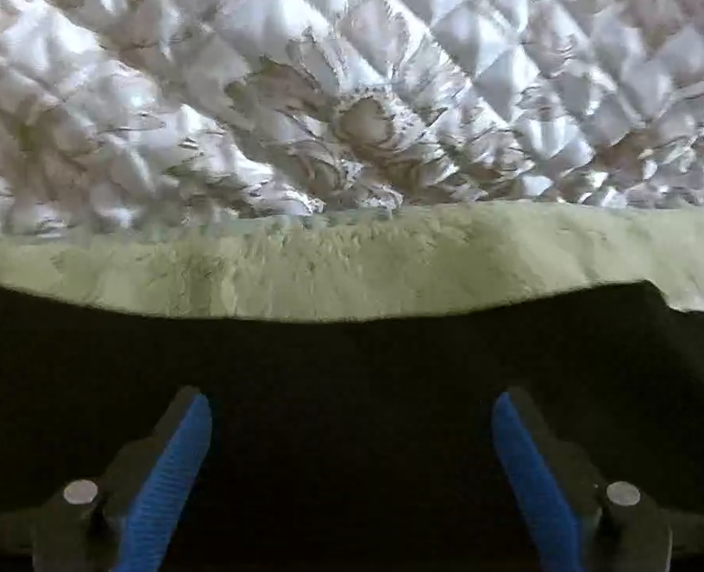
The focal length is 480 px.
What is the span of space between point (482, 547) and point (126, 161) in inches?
8.00

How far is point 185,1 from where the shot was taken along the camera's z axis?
161 mm

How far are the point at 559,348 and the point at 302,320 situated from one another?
9.6cm

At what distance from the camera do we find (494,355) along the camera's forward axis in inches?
6.37

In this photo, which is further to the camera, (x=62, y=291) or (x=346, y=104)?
(x=346, y=104)

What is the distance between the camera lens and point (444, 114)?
0.721 ft

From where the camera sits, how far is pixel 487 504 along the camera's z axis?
0.123 meters

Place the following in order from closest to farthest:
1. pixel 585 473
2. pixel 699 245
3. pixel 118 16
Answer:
pixel 585 473, pixel 118 16, pixel 699 245

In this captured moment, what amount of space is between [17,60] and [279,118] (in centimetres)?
12.3

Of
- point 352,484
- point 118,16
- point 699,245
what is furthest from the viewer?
point 699,245

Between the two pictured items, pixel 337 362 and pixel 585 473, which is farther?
pixel 337 362

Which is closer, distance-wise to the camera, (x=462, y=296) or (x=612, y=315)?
(x=612, y=315)

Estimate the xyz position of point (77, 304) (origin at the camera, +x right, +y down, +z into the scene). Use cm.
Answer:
(-11.1, 0.9, 17.4)

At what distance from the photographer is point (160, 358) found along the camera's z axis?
15.0cm

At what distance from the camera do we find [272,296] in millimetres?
188

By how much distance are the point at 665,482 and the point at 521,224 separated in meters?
0.129

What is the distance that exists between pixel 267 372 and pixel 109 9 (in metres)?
0.156

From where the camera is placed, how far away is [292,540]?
114mm

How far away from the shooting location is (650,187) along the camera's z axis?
11.11 inches

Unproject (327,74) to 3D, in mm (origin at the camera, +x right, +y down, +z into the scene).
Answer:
(-11, -91, 195)

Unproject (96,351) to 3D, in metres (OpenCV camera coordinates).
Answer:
(-0.087, 0.023, 0.147)

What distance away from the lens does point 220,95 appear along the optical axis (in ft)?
0.623

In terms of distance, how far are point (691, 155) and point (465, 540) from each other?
0.315 meters
